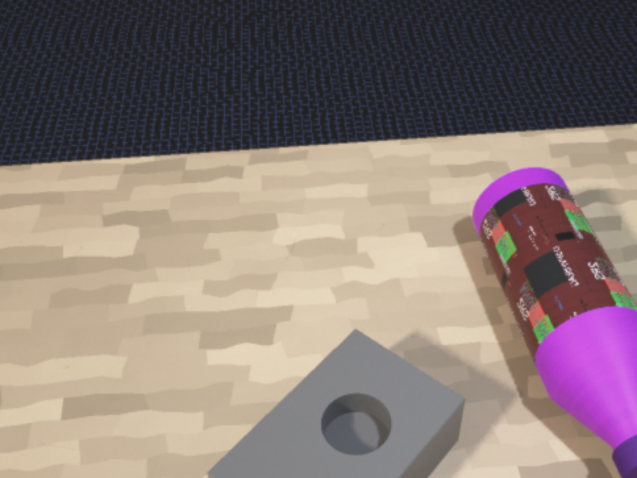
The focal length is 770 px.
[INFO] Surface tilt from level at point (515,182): 20 deg
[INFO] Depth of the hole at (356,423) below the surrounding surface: 17 millimetres
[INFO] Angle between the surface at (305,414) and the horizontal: 0 deg
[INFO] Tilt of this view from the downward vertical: 45 deg
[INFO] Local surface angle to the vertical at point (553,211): 87 deg
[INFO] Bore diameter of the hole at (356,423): 33 millimetres
